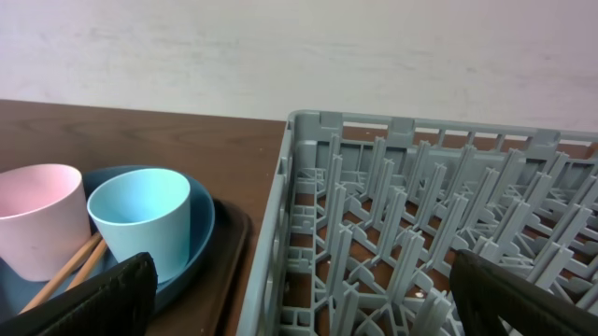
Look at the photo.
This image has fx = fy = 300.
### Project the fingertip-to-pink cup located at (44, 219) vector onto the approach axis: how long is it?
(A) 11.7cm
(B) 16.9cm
A

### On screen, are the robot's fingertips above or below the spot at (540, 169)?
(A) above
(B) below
B

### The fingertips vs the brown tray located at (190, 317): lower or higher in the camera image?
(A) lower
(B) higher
B

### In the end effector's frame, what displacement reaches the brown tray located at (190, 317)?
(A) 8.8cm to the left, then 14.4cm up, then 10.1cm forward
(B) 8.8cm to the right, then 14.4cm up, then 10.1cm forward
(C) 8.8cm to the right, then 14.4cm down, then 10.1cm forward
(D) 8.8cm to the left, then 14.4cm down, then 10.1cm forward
D

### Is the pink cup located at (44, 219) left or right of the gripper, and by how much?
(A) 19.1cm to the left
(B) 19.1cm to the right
A

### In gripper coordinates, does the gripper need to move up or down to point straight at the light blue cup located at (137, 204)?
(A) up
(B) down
B

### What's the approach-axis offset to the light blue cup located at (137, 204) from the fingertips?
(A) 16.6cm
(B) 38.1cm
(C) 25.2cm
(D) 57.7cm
A

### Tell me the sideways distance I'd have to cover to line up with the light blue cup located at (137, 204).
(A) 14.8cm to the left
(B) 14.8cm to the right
A

